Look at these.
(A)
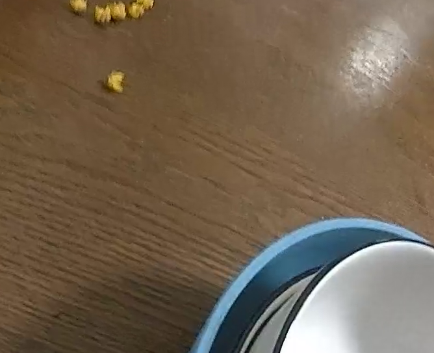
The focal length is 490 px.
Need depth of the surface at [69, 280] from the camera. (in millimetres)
approx. 187 millimetres
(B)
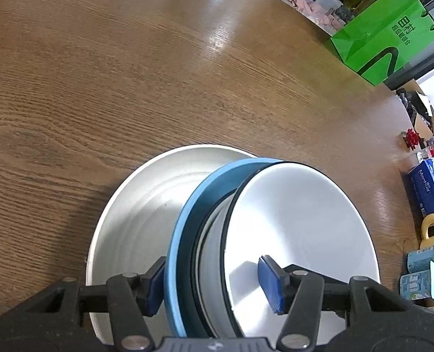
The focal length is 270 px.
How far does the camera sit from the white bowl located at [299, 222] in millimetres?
approx. 165 millimetres
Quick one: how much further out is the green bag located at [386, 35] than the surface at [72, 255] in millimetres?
approx. 339 millimetres
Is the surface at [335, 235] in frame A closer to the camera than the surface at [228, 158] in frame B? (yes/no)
yes
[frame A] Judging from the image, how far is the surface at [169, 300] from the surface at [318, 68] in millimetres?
approx. 197 millimetres
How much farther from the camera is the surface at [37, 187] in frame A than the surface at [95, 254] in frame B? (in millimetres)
66 millimetres
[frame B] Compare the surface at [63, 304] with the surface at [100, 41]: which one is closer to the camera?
the surface at [63, 304]
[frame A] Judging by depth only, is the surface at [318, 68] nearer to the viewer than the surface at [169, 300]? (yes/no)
no
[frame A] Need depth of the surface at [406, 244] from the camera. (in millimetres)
approx. 143 millimetres
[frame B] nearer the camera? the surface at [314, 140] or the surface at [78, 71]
the surface at [78, 71]
